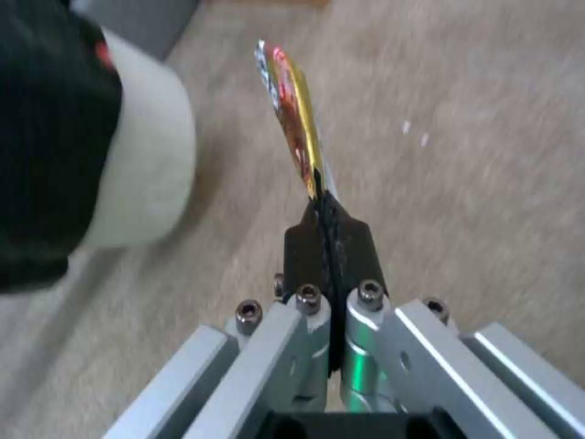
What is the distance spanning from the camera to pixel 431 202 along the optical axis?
355 mm

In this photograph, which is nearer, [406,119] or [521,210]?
[521,210]

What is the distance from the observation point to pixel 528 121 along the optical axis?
0.347 m

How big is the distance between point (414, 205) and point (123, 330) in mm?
455

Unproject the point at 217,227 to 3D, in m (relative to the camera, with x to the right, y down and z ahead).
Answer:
(-0.122, 0.010, 0.475)

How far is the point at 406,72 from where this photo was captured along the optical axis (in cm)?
44.2

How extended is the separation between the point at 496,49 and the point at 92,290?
2.297 feet

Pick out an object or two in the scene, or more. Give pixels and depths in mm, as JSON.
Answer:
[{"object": "wrapper", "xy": [293, 116], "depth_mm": 160}]

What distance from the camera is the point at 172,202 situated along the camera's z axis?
1.375ft

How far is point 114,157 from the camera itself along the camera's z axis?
32.2cm

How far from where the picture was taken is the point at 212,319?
1.359ft

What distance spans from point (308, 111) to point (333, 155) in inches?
11.48

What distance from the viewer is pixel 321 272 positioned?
107 millimetres

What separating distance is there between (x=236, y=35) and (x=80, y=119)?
45.0 centimetres

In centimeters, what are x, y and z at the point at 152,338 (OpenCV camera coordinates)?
(-21.2, 13.4, 44.5)

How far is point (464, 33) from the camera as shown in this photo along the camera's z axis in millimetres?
429

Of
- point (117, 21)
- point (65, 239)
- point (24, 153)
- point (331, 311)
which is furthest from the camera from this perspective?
point (117, 21)

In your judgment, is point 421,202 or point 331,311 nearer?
point 331,311
